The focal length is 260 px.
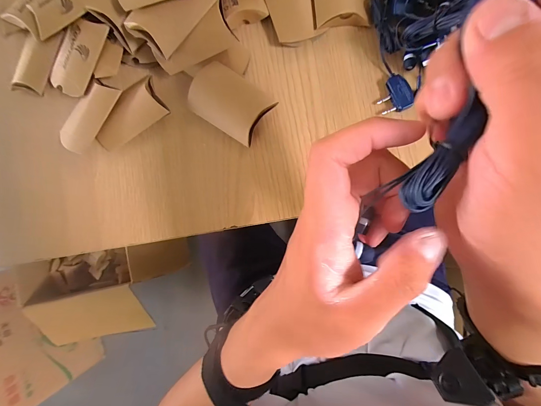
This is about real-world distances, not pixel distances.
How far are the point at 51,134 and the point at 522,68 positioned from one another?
41.9cm

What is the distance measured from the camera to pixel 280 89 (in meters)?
0.278

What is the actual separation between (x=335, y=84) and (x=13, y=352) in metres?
1.150

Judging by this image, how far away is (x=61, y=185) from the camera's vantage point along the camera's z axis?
314 millimetres

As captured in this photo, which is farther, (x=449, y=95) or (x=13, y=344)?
(x=13, y=344)

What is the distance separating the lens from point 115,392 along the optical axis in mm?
1207

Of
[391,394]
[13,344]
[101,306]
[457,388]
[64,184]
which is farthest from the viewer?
[101,306]

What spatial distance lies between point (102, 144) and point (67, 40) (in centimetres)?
11.9

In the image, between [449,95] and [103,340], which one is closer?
[449,95]

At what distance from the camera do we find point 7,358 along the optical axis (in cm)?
76.7

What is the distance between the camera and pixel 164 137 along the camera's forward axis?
290 millimetres

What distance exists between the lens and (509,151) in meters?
0.091

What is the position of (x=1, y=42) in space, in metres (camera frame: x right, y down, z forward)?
(-0.333, -0.199, 0.318)

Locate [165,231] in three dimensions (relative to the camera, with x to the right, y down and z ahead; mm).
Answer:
(-116, 31, 285)

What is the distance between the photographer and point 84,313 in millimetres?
925

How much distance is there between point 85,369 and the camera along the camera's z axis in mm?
1041

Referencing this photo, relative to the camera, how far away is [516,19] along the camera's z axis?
86 mm

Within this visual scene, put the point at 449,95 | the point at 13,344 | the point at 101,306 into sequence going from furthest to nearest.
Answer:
the point at 101,306 > the point at 13,344 > the point at 449,95

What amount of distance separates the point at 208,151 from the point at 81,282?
2.912ft

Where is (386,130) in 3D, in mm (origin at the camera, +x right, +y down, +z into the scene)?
(53, -33, 117)

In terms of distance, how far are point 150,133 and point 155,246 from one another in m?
0.545

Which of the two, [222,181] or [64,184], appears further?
[64,184]

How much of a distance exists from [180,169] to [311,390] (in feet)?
0.968
